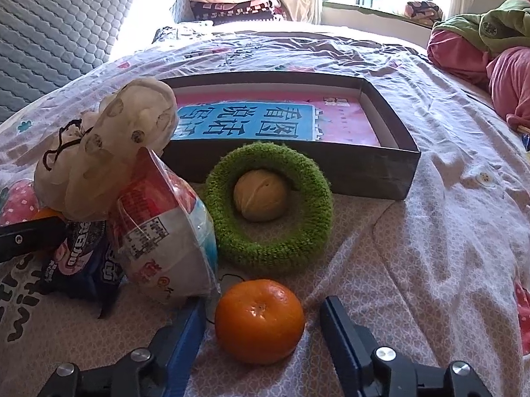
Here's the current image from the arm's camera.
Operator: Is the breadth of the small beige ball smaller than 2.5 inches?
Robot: yes
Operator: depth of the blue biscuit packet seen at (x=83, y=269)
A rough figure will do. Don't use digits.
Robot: five inches
